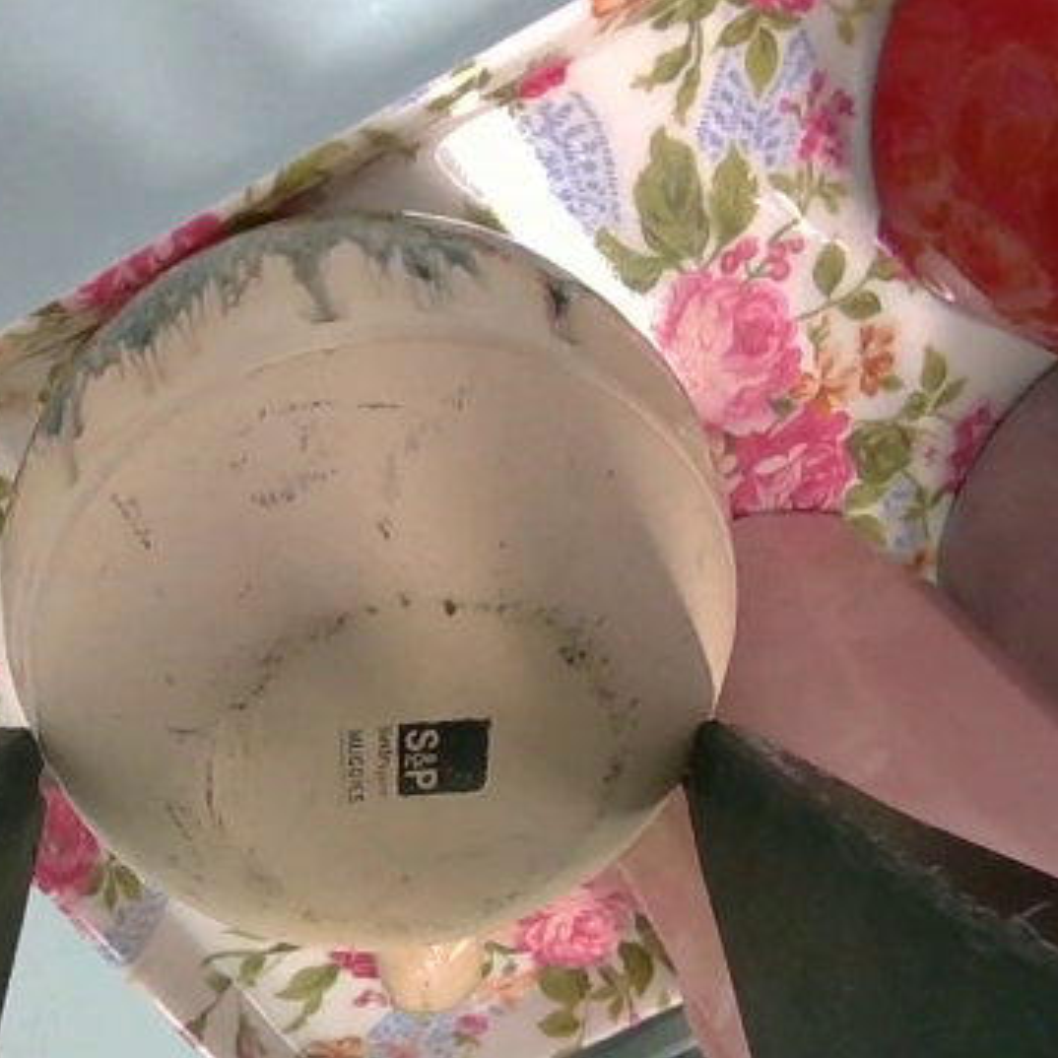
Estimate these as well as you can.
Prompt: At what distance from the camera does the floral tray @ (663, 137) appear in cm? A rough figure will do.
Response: That's 19 cm.

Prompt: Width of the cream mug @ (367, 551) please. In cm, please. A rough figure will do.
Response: Just about 8 cm.

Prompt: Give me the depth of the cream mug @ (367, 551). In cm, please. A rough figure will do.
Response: 12 cm from the camera.

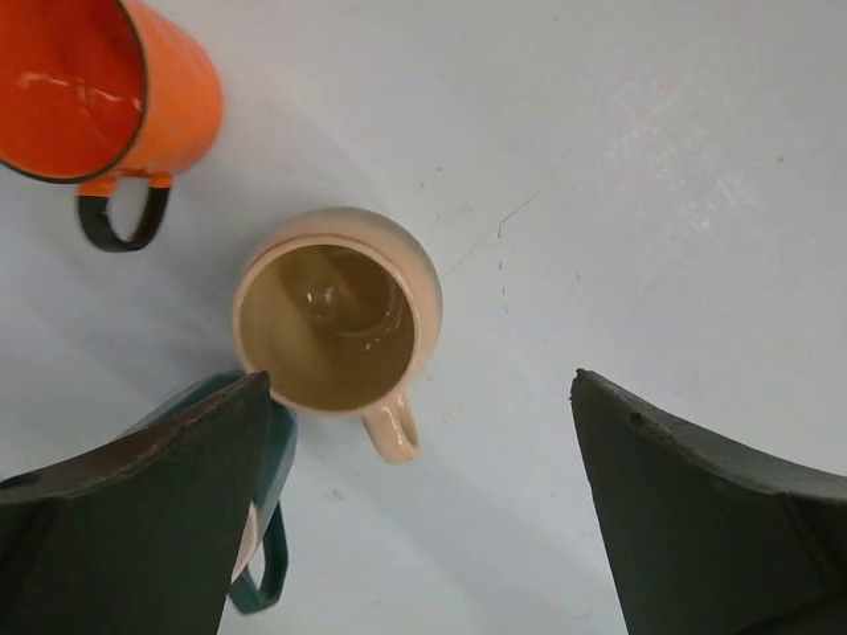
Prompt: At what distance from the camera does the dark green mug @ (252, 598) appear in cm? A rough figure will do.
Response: That's 26 cm.

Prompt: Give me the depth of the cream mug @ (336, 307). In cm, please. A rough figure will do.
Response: 31 cm from the camera.

